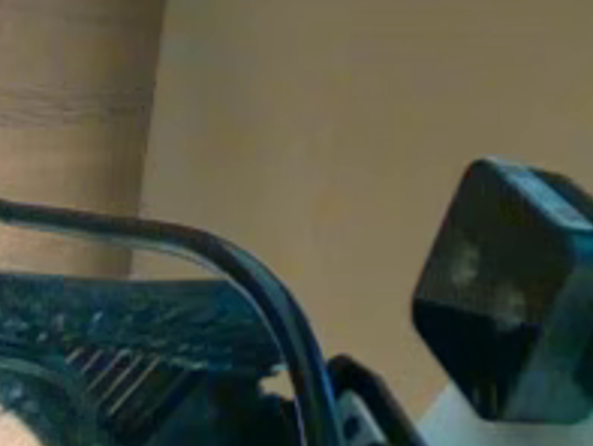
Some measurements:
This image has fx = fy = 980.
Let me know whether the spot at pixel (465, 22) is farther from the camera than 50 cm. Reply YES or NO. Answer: YES
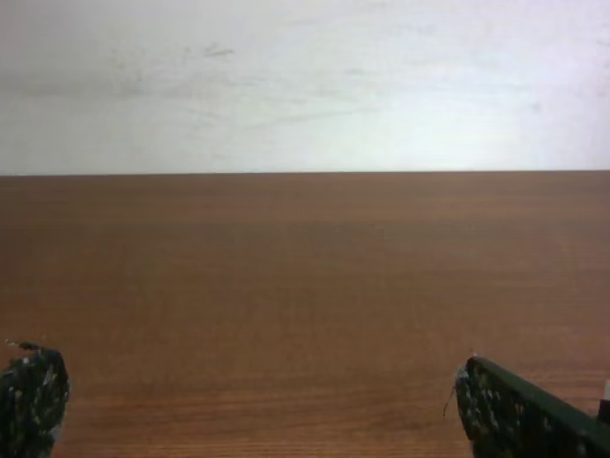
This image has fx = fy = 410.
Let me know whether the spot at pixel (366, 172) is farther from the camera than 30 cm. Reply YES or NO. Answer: YES
